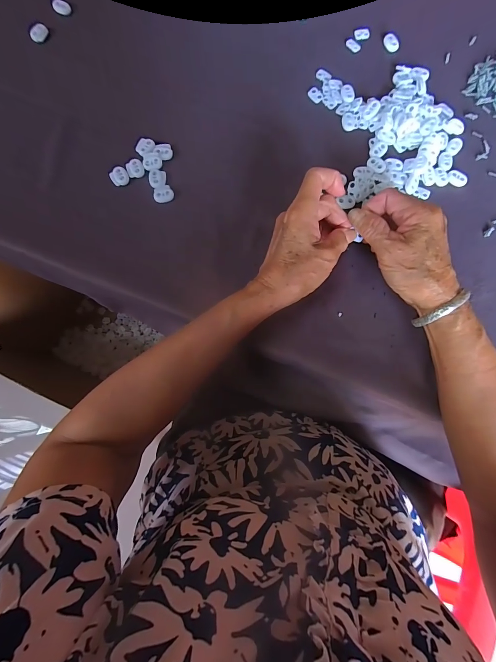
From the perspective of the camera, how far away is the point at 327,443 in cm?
31.8

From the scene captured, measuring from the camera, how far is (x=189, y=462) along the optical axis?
1.118 ft

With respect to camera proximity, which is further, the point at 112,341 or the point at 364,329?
the point at 112,341

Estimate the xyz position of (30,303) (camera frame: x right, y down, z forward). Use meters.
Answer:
(-0.527, -0.068, 0.727)

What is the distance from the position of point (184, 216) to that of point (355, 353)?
0.245 metres

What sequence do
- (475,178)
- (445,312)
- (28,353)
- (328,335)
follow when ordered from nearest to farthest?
(445,312)
(328,335)
(475,178)
(28,353)

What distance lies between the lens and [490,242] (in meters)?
0.343

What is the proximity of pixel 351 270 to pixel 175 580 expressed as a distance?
12.09 inches

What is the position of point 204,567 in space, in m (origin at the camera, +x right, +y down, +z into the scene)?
(-0.026, 0.142, 0.181)

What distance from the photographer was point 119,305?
443 mm

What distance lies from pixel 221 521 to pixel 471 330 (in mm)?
259

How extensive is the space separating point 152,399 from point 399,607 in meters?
0.230

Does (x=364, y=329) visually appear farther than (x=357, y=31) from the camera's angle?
No

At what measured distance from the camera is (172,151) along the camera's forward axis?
356 mm

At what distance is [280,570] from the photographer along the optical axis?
18.3 centimetres

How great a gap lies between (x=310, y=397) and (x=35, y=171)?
0.424 metres

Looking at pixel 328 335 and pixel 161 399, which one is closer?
pixel 161 399

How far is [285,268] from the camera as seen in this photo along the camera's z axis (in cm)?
26.8

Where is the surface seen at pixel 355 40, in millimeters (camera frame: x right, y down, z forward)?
(137, -371, 384)

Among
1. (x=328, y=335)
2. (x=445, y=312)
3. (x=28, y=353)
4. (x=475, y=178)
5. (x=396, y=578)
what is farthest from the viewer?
(x=28, y=353)

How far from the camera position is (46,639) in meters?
0.140

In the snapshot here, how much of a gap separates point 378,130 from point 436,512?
468mm

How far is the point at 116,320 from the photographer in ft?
2.828
